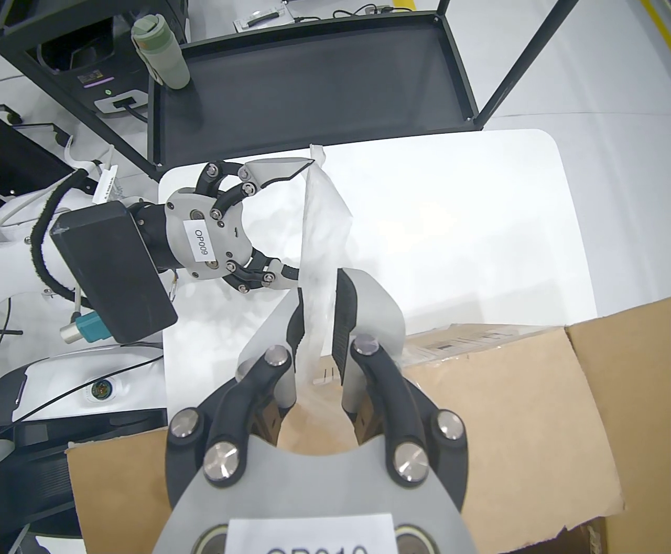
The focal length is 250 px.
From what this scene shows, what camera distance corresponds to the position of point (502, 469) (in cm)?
15.1

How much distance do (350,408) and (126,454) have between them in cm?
16.3

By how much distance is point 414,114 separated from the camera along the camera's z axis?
0.570 metres

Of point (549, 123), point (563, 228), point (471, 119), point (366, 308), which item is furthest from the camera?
point (549, 123)

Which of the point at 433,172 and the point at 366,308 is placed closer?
the point at 366,308

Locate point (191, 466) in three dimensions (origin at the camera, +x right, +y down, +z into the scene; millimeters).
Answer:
(-33, 45, 62)

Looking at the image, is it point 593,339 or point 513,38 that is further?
point 513,38

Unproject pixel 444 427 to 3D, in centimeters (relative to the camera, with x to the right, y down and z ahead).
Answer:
(3.3, 3.9, 6.7)

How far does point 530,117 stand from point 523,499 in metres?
1.386

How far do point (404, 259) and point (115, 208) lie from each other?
0.998 ft

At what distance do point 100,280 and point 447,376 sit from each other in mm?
202

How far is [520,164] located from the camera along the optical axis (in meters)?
0.344

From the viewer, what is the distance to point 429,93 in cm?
57.3

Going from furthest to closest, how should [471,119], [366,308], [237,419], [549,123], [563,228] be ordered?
1. [549,123]
2. [471,119]
3. [563,228]
4. [366,308]
5. [237,419]

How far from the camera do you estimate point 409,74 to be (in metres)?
0.583

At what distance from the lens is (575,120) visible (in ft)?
3.122

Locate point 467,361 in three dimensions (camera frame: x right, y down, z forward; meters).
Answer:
(0.096, 0.052, 0.166)

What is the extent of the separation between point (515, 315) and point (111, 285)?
16.17 inches

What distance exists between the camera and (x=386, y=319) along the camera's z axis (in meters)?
0.096

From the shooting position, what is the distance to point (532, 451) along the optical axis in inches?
5.92

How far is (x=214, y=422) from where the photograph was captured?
2.68 inches

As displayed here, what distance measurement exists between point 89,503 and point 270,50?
895 millimetres
